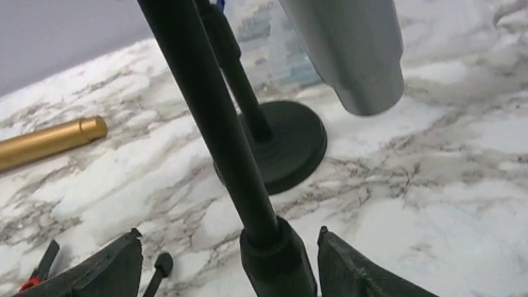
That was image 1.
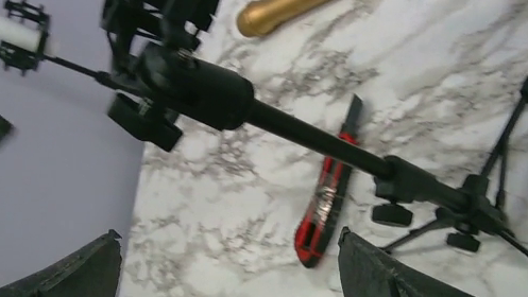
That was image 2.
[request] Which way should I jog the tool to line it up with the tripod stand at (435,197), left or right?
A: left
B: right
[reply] B
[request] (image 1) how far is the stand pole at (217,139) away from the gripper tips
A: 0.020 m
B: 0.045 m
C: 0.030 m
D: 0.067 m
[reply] B
